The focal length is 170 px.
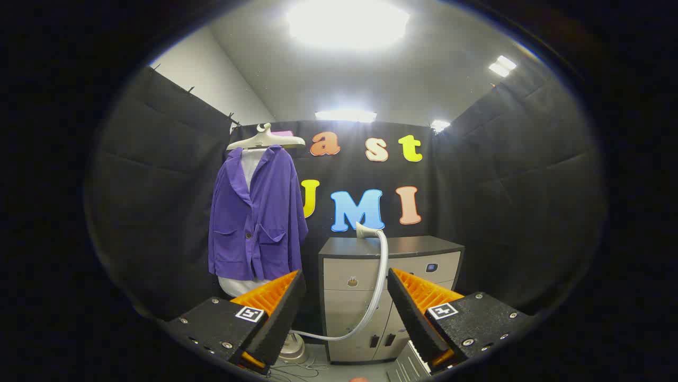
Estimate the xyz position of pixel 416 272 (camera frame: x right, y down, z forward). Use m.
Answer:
(0.248, 0.300, 0.517)

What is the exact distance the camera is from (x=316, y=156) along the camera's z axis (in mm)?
1256

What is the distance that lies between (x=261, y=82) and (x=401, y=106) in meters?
2.677

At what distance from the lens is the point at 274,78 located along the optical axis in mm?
2107

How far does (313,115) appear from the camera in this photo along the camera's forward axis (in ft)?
11.209

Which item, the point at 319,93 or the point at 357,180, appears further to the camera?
the point at 319,93

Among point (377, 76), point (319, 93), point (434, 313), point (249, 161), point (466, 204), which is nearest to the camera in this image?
point (434, 313)

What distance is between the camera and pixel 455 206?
961 millimetres

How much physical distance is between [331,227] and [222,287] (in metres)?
0.789

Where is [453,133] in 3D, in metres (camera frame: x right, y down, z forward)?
(0.766, -0.523, 0.977)

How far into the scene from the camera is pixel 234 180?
1.823ft

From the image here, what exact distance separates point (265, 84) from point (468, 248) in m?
3.715

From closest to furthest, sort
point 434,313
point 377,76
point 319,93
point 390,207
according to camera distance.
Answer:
point 434,313 → point 390,207 → point 377,76 → point 319,93

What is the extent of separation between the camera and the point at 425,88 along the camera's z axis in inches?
84.25

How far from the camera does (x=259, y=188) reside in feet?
1.896

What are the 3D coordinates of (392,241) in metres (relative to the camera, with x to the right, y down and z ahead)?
(0.208, 0.219, 0.726)

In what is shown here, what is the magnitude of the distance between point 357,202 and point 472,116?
1028 mm

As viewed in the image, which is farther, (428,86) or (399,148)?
(428,86)

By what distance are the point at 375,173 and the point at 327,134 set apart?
53.9 cm

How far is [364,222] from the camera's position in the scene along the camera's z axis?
1122 millimetres

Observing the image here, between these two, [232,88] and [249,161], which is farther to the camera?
[232,88]

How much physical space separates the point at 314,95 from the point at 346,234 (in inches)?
118.27

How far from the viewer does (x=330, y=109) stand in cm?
317.8
